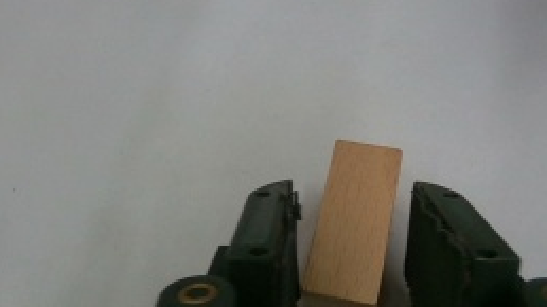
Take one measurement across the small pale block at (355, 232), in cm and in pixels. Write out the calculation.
Real size ≈ 1.5 cm
Endpoints: (316, 226), (388, 237)
Size in pixels = √((388 − 316)² + (237 − 226)²) = 73 px
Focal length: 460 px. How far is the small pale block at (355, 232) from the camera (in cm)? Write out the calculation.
Distance = focal length × real size ÷ size in pixels = 460 × 1.5 ÷ 73 = 9.5 cm
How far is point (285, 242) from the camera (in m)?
0.087
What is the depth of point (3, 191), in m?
0.134
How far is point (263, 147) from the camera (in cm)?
13.3
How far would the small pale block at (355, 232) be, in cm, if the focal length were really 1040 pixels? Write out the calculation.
Distance = focal length × real size ÷ size in pixels = 1040 × 1.5 ÷ 73 = 21.4 cm
